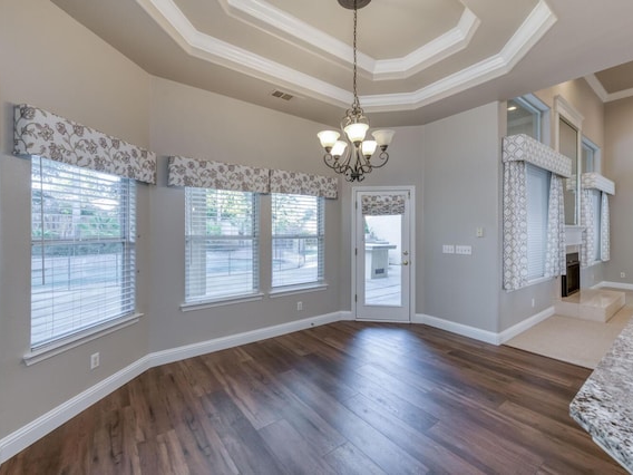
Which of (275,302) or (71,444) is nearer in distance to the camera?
(71,444)

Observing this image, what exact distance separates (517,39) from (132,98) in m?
3.63

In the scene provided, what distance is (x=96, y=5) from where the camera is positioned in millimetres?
2232

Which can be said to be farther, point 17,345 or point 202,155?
point 202,155

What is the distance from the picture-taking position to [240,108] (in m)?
3.77

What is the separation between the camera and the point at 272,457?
1987mm

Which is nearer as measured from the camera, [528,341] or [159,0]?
[159,0]

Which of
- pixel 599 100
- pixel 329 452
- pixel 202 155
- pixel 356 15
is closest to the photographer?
pixel 329 452

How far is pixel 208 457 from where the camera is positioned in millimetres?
1989

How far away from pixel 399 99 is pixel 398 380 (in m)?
3.36

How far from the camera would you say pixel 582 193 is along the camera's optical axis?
6.13 meters

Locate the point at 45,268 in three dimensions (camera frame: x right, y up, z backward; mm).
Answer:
(-2009, -226, -2279)

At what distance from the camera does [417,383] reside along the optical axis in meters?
2.91

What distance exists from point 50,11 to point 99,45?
0.38 meters

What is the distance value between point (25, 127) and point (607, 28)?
14.4 ft

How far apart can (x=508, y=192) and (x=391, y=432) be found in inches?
127

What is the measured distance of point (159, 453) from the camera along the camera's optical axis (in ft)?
6.63

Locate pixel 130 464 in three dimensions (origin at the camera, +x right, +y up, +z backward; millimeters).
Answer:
(-1162, -1420, -1927)

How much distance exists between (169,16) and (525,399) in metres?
4.35

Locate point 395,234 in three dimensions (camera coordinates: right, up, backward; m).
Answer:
(1.22, 0.04, -4.77)

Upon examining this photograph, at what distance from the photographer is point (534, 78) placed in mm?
3243

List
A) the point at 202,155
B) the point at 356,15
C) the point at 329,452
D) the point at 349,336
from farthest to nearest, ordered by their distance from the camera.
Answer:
the point at 349,336 → the point at 202,155 → the point at 356,15 → the point at 329,452

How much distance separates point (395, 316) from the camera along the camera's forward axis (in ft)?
15.6
